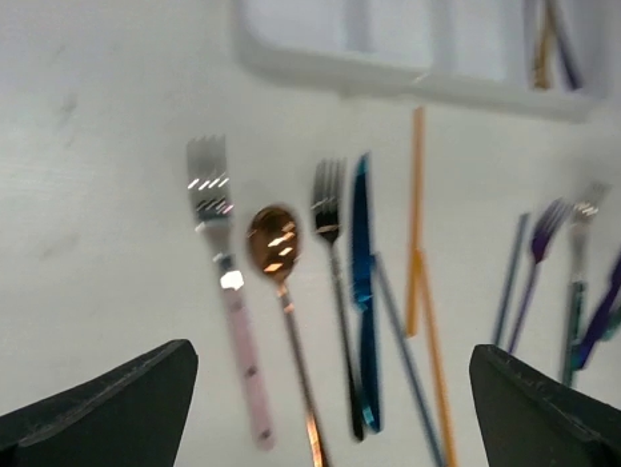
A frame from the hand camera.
Suppose the pink-handled silver fork at pixel (x=205, y=152) stays put and the gripper edges left from the camera's view. Does the gap between them shrink?
yes
Coming at the pink-handled silver fork at pixel (x=205, y=152) from the side opposite the black fork at pixel (x=327, y=192): is that the left or right in the camera image?
left
